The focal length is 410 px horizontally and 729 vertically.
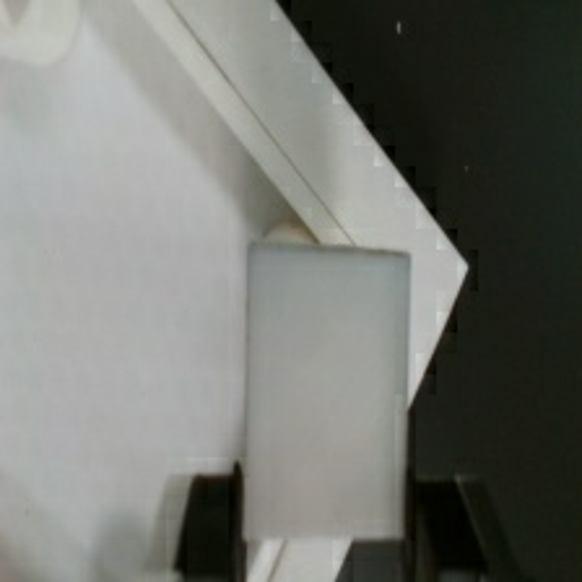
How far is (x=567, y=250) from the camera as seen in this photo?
0.181 meters

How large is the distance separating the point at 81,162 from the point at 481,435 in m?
0.182

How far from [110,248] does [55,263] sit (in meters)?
0.021

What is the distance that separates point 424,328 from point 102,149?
0.419 ft

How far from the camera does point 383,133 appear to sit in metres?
0.169

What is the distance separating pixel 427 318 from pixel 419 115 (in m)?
0.050

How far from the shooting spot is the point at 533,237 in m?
0.179

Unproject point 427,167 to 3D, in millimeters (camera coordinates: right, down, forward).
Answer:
(55, -28, 172)

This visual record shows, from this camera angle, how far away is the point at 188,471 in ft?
0.581

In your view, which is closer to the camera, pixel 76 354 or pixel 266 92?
pixel 266 92

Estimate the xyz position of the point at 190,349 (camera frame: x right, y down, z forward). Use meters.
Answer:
(-0.043, 0.015, 0.170)

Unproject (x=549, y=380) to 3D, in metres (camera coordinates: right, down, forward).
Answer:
(0.116, 0.024, 0.188)

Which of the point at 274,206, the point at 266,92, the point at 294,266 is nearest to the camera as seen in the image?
the point at 294,266

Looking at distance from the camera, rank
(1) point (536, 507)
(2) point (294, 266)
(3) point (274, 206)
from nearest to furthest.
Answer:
(2) point (294, 266) → (3) point (274, 206) → (1) point (536, 507)

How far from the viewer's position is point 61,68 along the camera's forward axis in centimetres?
15.4

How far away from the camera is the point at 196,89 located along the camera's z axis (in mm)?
159

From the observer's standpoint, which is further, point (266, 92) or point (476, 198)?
point (476, 198)

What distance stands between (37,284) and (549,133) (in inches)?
8.38

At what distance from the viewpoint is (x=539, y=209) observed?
0.178 m

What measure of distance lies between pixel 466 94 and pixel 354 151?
0.061 m

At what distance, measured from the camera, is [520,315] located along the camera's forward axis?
18.3 centimetres

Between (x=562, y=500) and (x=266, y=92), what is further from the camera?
(x=562, y=500)

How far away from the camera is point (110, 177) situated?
16.0cm
